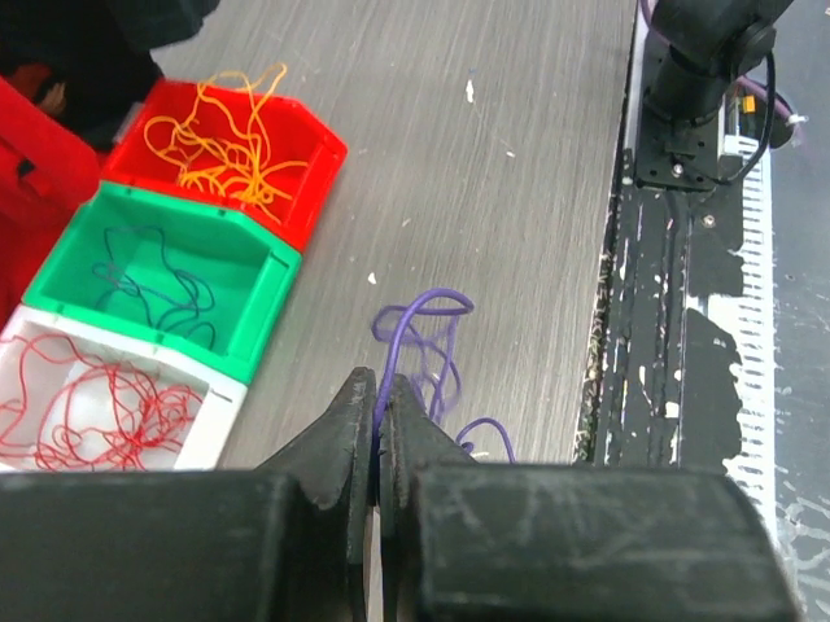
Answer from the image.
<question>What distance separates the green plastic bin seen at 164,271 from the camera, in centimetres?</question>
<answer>The green plastic bin seen at 164,271 sits about 51.8cm away.</answer>
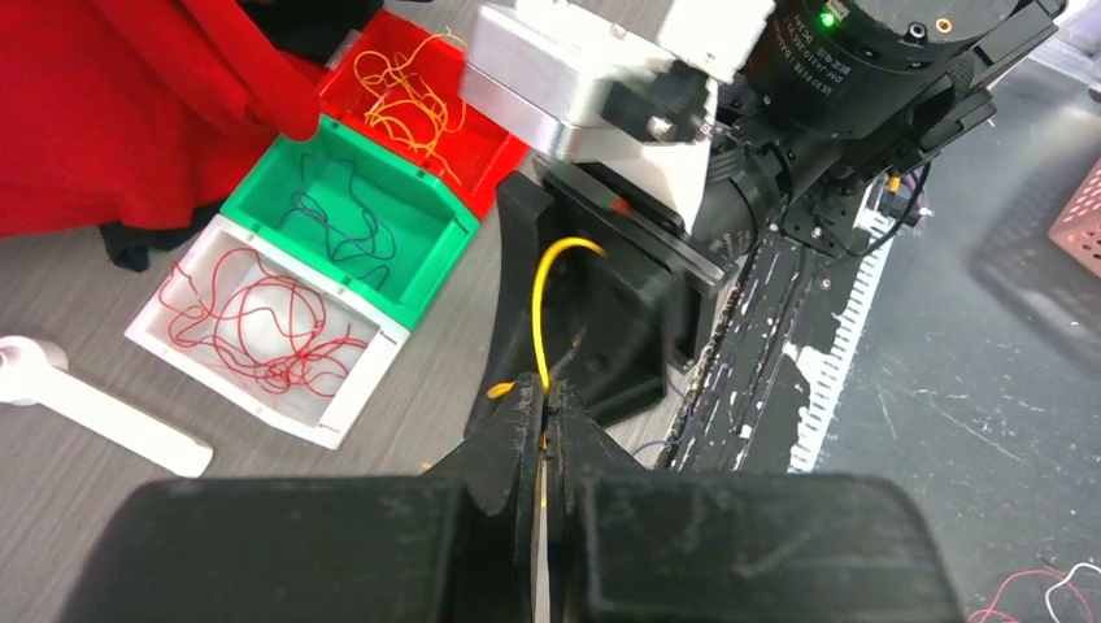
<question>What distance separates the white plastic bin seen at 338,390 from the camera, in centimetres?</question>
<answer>The white plastic bin seen at 338,390 sits about 51.2cm away.</answer>
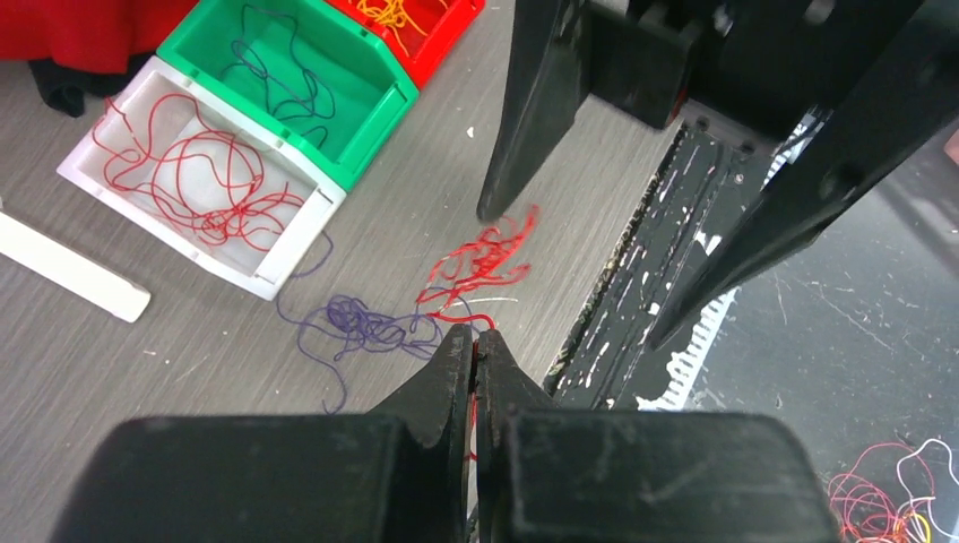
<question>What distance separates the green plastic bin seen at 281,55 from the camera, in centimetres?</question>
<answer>The green plastic bin seen at 281,55 sits about 48.2cm away.</answer>
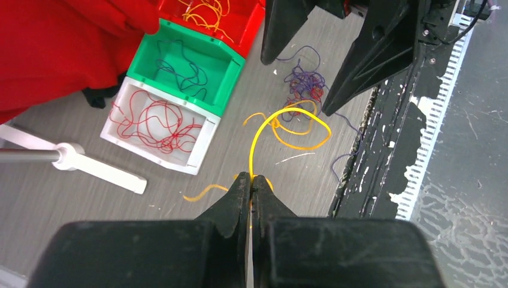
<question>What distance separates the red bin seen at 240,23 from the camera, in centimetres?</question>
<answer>The red bin seen at 240,23 sits about 53.0cm away.</answer>
